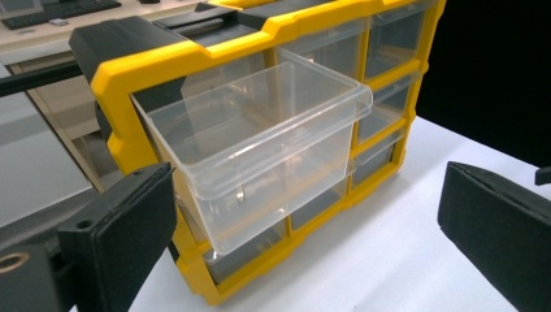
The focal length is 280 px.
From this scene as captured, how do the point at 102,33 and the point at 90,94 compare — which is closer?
the point at 102,33

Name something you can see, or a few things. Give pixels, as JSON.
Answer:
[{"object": "half-out clear drawer", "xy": [260, 147]}]

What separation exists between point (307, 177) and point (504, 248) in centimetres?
12.7

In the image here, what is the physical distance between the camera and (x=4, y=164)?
1075 mm

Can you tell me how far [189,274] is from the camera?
0.291 meters

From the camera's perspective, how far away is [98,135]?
1.736 meters

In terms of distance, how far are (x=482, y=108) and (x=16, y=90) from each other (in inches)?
57.38

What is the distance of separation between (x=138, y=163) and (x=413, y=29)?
0.350 metres

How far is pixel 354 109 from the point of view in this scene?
0.163m

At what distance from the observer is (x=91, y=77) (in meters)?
0.181

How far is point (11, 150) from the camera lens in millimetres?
1064

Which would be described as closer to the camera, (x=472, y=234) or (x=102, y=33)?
(x=472, y=234)

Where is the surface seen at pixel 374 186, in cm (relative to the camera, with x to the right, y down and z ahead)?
(16.6, 5.1, 47.4)

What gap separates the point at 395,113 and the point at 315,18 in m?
0.243

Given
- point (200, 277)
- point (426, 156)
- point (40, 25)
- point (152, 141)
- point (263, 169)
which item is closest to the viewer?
point (263, 169)

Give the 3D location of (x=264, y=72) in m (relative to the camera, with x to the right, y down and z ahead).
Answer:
(-0.009, -0.061, 0.205)

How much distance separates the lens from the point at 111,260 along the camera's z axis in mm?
61

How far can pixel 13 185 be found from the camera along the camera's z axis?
1.127 meters
